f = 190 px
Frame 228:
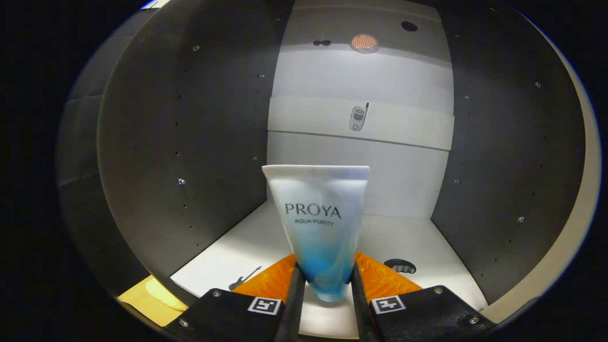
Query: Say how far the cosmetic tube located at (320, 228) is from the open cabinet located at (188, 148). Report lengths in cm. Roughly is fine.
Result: That's roughly 18 centimetres.
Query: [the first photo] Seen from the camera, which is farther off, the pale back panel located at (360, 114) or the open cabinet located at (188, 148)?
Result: That's the pale back panel.
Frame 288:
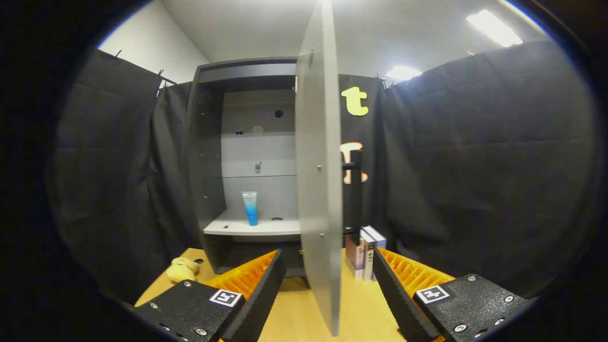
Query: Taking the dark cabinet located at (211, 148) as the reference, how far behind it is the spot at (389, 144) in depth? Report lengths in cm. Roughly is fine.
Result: 46 centimetres farther.
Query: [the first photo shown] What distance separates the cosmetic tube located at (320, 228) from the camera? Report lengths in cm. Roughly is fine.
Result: It's 9 centimetres away.
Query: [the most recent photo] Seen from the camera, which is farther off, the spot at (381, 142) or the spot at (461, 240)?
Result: The farther one is the spot at (381, 142).
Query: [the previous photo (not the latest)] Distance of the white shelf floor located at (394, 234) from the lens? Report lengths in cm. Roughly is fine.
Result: Somewhere near 27 centimetres.
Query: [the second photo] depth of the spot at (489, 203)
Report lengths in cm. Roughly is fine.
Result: The depth is 52 centimetres.
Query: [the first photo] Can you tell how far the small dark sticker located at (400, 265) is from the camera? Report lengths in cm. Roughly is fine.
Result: Around 19 centimetres.
